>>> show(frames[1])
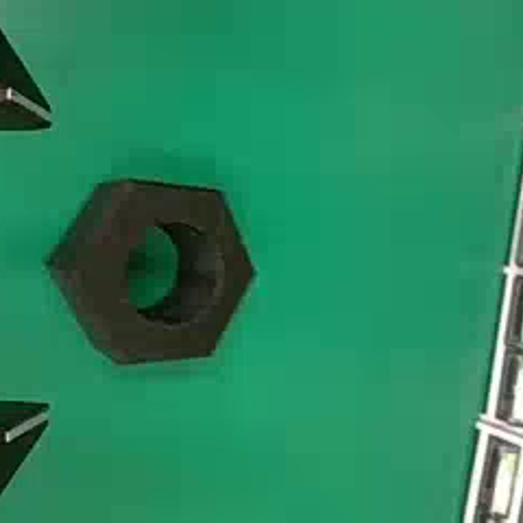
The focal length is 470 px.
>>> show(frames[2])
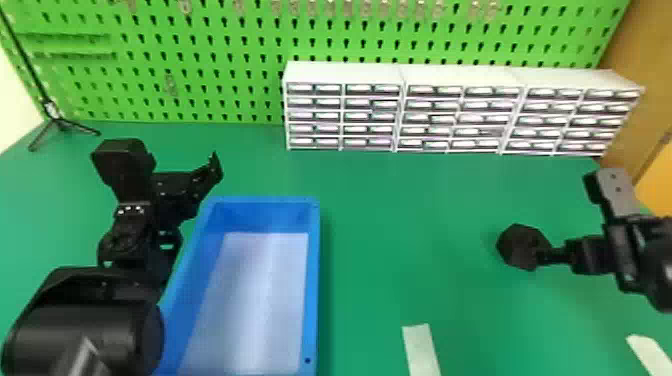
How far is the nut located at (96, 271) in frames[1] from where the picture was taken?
It's 0.205 m away.
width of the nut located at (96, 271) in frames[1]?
About 0.098 m across.
